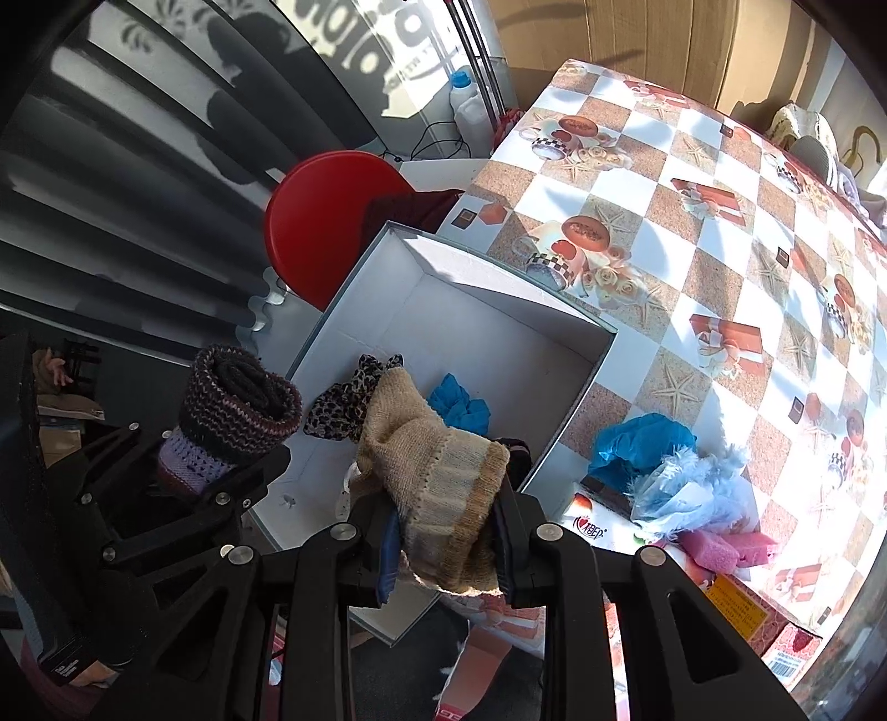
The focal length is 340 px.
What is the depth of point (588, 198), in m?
0.32
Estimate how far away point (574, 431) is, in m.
0.29
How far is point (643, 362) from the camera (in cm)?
27.8
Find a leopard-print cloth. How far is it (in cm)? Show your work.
Location: (337, 414)
Opposite edges: (326, 438), (374, 357)
Size in pixels = √((374 - 326)² + (438 - 357)²) = 94 px
Physical size ≈ 8.9 cm
Depth = focal length × physical size / size in pixels = 340 × 8.9 / 94 = 32.2 cm
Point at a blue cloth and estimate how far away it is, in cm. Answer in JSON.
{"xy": [466, 414], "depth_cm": 27.4}
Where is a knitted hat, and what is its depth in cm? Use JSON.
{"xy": [442, 474], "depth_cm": 9.3}
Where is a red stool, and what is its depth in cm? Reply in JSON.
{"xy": [315, 211], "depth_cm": 53.6}
